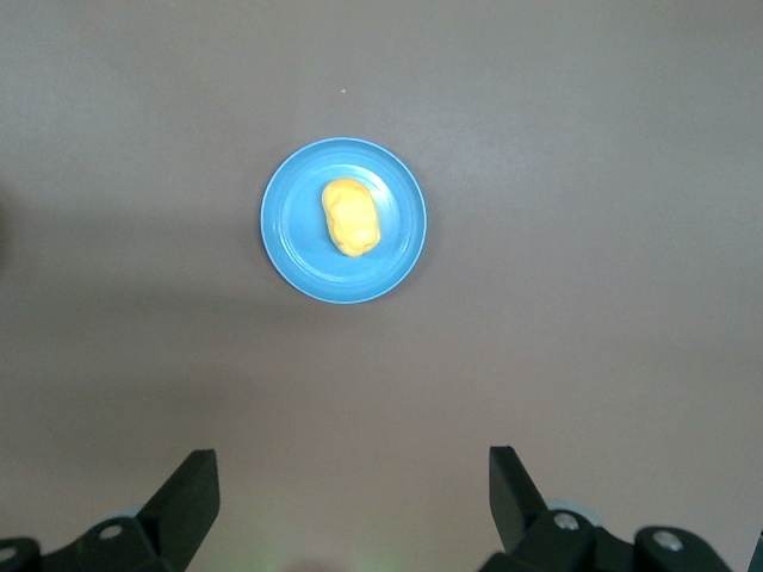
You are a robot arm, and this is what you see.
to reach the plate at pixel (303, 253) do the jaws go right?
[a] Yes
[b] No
b

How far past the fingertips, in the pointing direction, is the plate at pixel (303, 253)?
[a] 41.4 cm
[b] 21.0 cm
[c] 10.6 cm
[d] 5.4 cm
a

